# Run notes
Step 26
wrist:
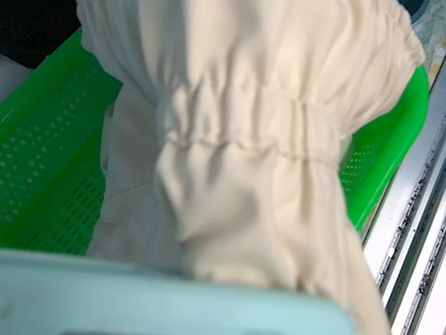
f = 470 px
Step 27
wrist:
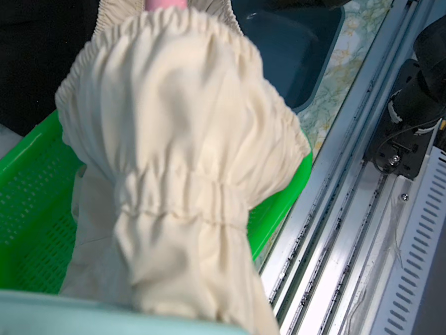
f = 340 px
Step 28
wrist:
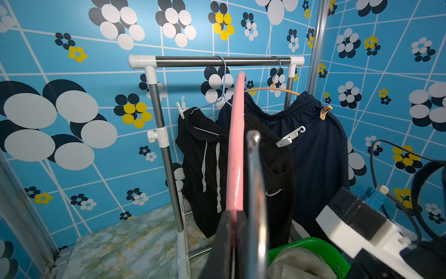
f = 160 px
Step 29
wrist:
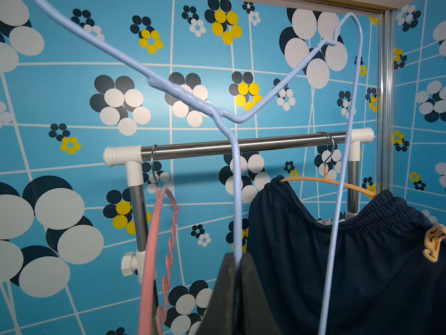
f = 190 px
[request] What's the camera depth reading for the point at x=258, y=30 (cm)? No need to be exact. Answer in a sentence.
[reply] Along the camera's viewing axis, the point at x=258, y=30 is 53cm out.
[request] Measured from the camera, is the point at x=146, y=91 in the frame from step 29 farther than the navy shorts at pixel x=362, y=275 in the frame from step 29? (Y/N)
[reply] Y
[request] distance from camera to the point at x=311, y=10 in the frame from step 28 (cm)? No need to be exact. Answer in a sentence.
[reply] The point at x=311, y=10 in the frame from step 28 sits 75cm from the camera.
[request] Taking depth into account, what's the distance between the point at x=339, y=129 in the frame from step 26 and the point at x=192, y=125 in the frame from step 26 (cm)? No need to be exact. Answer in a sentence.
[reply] The distance separating the point at x=339, y=129 in the frame from step 26 and the point at x=192, y=125 in the frame from step 26 is roughly 3cm.
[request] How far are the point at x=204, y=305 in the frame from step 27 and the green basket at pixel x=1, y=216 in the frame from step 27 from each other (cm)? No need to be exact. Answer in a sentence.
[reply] A string stretched from the point at x=204, y=305 in the frame from step 27 to the green basket at pixel x=1, y=216 in the frame from step 27 would measure 38cm.
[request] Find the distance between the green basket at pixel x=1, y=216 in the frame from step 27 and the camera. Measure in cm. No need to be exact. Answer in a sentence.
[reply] The distance between the lens and the green basket at pixel x=1, y=216 in the frame from step 27 is 35cm.
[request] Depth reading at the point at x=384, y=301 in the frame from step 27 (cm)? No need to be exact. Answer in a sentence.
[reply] Along the camera's viewing axis, the point at x=384, y=301 in the frame from step 27 is 44cm out.
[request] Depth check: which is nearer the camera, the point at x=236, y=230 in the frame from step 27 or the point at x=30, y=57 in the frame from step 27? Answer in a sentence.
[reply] Checking the point at x=236, y=230 in the frame from step 27 against the point at x=30, y=57 in the frame from step 27, the one with less depth is the point at x=236, y=230 in the frame from step 27.
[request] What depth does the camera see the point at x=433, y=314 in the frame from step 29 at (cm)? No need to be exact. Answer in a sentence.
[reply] The point at x=433, y=314 in the frame from step 29 is at a depth of 25cm.
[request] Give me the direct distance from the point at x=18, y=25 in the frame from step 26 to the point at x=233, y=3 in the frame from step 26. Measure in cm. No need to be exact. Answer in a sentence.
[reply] Measured in 3D, the distance from the point at x=18, y=25 in the frame from step 26 to the point at x=233, y=3 in the frame from step 26 is 44cm.
